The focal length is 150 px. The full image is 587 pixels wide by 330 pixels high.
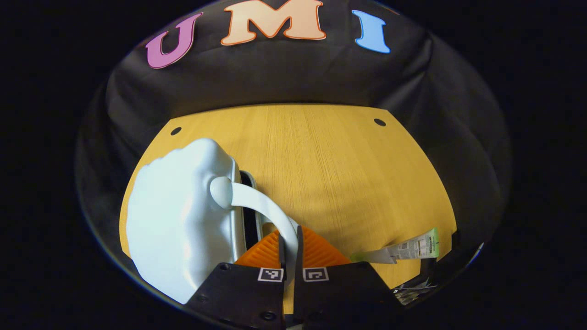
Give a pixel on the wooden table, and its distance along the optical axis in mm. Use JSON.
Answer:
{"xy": [330, 165], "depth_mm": 359}

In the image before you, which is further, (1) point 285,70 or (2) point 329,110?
(2) point 329,110

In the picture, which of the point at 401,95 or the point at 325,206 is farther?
the point at 401,95

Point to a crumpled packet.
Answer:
[412, 288]

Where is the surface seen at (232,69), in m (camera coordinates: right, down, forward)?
(-0.216, -0.399, 0.377)

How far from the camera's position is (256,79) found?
437mm

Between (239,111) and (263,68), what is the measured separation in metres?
0.221

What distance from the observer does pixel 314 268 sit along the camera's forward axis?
6.9 cm

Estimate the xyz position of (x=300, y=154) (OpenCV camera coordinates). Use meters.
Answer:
(0.018, -0.040, 0.382)

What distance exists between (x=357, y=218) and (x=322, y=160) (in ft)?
0.609

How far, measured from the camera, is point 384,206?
0.287 m

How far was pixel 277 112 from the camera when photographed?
1.683 ft

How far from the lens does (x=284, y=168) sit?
352mm

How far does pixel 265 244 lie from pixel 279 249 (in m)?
0.016

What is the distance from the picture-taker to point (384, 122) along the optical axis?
508 mm

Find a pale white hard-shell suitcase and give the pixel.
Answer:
[179,215]

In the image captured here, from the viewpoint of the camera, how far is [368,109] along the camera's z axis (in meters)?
0.567

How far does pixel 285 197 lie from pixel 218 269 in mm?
244

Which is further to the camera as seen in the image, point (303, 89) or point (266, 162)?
point (303, 89)

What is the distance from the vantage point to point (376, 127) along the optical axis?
477 mm
